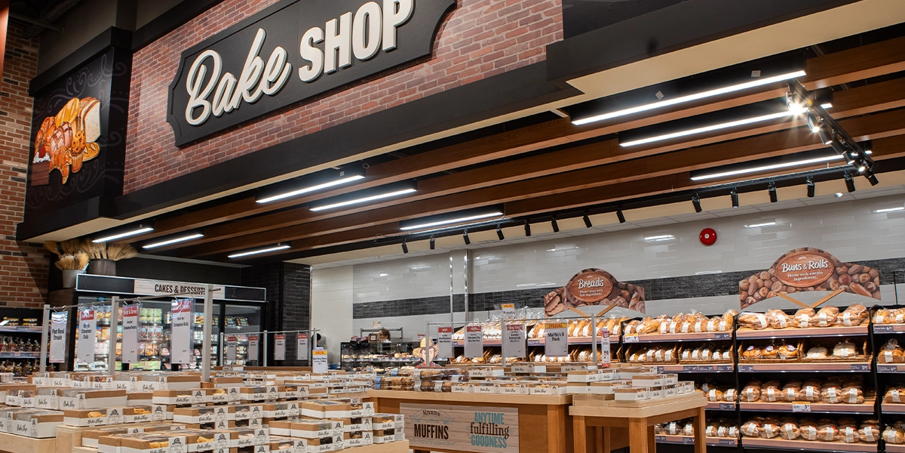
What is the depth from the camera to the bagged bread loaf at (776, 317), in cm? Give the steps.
Opposite edges: (767, 318), (791, 318)
True size across the view ≈ 27.2 cm
Size in the image = 791 - 767 = 24 px
Focal length ≈ 680 px
Depth = focal length · true size / size in the image = 680 · 27.2 / 24 = 770.7 cm
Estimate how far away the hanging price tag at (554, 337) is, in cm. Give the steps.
Opposite edges: (556, 322), (556, 357)
True size across the view ≈ 31.9 cm
Size in the image = 357 - 322 = 35 px
Depth = focal length · true size / size in the image = 680 · 31.9 / 35 = 619.8 cm
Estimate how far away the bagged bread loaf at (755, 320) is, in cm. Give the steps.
Opposite edges: (738, 320), (767, 321)
True size across the view ≈ 34.1 cm
Size in the image = √((767 - 738)² + (321 - 320)²) = 29 px
Depth = focal length · true size / size in the image = 680 · 34.1 / 29 = 799.6 cm
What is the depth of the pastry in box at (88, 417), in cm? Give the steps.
Opposite edges: (63, 418), (107, 416)
True size across the view ≈ 19.9 cm
Size in the image = √((107 - 63)² + (418 - 416)²) = 44 px
Depth = focal length · true size / size in the image = 680 · 19.9 / 44 = 307.5 cm
